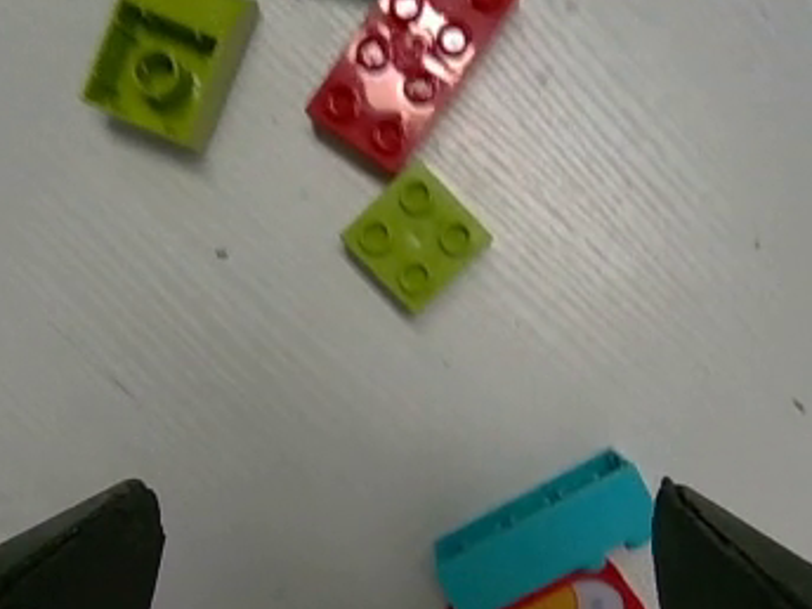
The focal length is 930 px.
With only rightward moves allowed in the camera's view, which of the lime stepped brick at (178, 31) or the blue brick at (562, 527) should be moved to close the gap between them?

the lime stepped brick

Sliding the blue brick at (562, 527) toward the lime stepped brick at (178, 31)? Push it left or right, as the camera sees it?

left

